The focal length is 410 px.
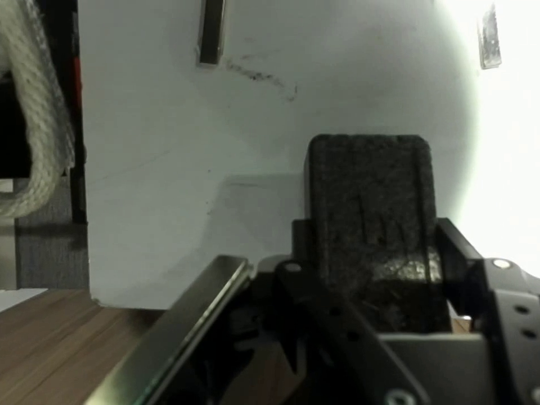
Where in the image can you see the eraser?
[370,197]

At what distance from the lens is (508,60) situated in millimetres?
201

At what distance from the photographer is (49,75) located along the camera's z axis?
0.247 metres

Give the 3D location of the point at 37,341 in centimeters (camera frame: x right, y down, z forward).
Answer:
(-46.3, 28.0, 86.9)

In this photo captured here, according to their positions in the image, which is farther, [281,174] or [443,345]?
[281,174]

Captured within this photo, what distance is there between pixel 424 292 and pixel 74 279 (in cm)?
126.2

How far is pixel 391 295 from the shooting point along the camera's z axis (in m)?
0.144

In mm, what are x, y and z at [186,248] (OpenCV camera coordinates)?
(-45, 25, 231)

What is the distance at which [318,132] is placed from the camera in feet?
0.708

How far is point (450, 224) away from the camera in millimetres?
153

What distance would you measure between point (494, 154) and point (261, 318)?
0.159 meters

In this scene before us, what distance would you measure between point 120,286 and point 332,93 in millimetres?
158

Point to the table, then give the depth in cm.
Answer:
[167,135], 22.6 cm

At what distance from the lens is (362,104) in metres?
0.212

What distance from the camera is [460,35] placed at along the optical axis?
203 millimetres

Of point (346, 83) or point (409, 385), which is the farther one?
point (346, 83)

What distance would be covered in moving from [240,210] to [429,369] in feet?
0.500

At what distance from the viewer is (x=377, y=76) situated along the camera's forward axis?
0.687 feet

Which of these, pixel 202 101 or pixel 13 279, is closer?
pixel 202 101
